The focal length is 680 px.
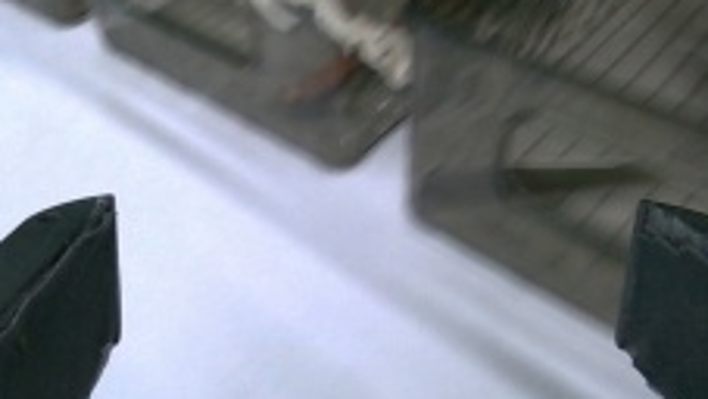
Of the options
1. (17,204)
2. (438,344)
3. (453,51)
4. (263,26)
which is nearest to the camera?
(453,51)

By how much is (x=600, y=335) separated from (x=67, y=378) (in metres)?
0.155

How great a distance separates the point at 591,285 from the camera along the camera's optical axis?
18.6cm

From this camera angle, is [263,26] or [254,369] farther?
[263,26]

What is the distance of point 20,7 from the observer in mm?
338

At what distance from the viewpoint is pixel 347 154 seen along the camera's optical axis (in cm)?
23.7

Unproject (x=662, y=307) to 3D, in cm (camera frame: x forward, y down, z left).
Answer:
(9.1, 1.4, -4.0)

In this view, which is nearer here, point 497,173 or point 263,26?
point 497,173

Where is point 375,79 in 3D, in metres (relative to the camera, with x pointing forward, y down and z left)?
(0.228, -0.040, -0.007)

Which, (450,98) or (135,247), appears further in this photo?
(135,247)

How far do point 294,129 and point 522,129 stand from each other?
0.094 m

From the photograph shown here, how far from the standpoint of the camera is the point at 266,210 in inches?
9.05

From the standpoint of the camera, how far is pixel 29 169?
25.1 cm

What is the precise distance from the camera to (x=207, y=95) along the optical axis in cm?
26.6

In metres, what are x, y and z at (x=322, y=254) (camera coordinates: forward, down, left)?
(0.216, 0.017, 0.010)

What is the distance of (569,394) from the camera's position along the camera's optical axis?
0.592ft

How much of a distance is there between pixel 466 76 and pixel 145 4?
0.152 meters

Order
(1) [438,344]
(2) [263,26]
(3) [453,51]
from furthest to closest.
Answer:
(2) [263,26], (1) [438,344], (3) [453,51]

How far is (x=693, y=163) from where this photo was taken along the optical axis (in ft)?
0.474

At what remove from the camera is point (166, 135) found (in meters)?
0.260

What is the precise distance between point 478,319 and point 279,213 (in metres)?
0.075

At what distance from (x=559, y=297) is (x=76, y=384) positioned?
150 millimetres

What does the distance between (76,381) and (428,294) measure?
0.450 feet
